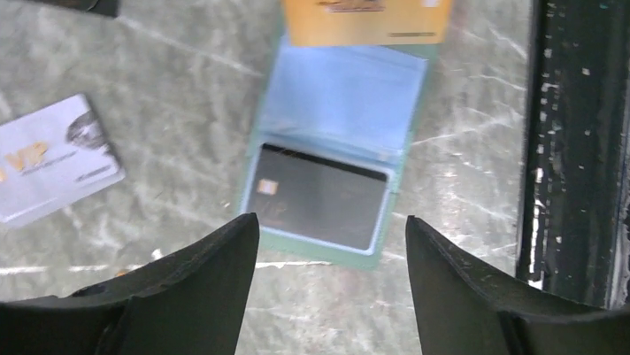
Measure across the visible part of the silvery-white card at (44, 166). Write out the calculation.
Physical span ≈ 6.2 cm
Endpoints: (22, 117), (63, 206)
Span in the image = √((63 − 22)² + (206 − 117)²) = 98 px
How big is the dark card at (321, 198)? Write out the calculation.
Physical span ≈ 8.8 cm
Endpoints: (253, 182), (379, 213)
Span in the image = √((379 − 253)² + (213 − 182)²) = 130 px
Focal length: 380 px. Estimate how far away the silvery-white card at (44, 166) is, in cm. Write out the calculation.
Distance = focal length × physical span / span in the image = 380 × 6.2 / 98 = 24.0 cm
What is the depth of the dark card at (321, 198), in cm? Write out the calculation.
Distance = focal length × physical span / span in the image = 380 × 8.8 / 130 = 25.7 cm
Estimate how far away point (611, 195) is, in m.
0.271
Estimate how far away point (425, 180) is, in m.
0.265
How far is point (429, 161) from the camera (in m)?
0.263
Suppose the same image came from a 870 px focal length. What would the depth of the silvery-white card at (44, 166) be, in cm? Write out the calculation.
Distance = focal length × physical span / span in the image = 870 × 6.2 / 98 = 55.0 cm
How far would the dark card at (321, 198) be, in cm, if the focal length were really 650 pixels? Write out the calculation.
Distance = focal length × physical span / span in the image = 650 × 8.8 / 130 = 44.0 cm
